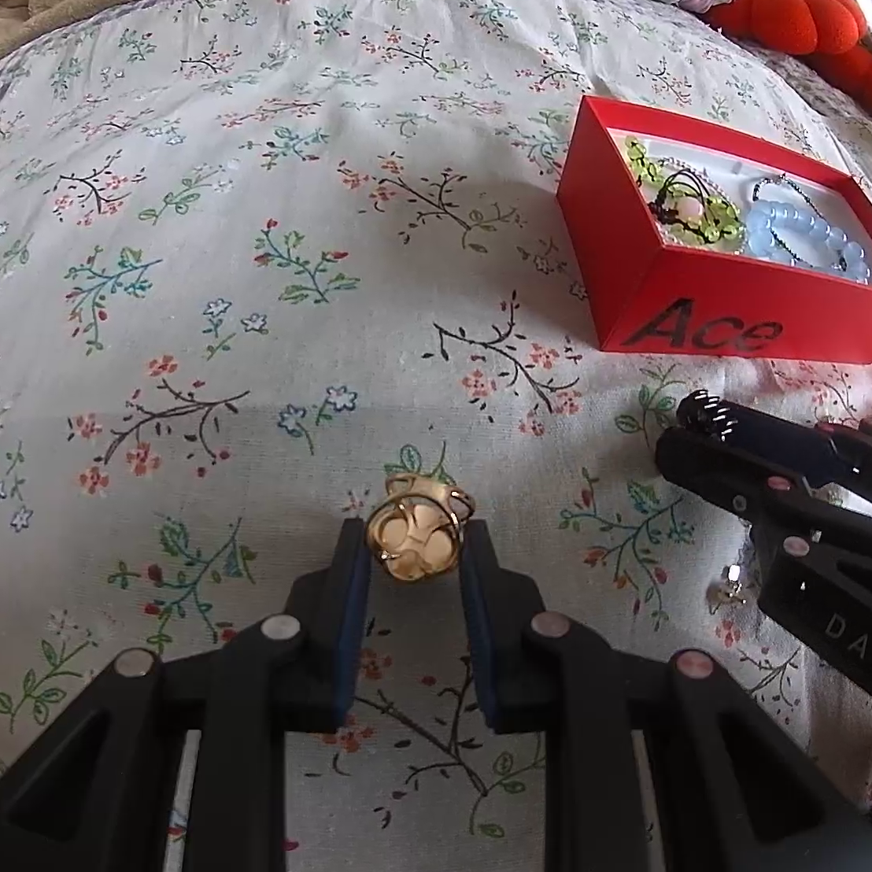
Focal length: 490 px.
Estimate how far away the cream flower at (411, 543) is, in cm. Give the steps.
Real size: about 2.6 cm
Opposite edges: (400, 581), (432, 477)
Apparent size = sqrt((432 - 400)^2 + (581 - 477)^2) = 109 px
Distance from the camera = focal length * real size / apparent size = 490 * 2.6 / 109 = 11.7 cm
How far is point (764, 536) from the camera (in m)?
0.095
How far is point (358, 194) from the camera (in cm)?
18.9
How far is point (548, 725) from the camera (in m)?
0.062
